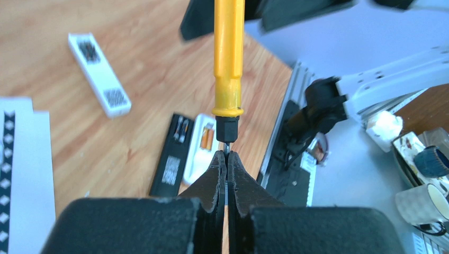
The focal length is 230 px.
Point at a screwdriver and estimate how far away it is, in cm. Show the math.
Pixel: (229, 53)
Edge pixels: (214, 72), (242, 73)
Size in pixels = √((242 - 214)² + (73 - 72)²) = 28 px
Physical size ≈ 1.6 cm
Depth = focal length × physical size / size in pixels = 230 × 1.6 / 28 = 13.1 cm
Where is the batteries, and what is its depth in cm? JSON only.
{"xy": [207, 138], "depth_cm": 38.9}
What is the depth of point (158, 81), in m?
0.423
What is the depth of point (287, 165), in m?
0.469
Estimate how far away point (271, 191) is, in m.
0.426
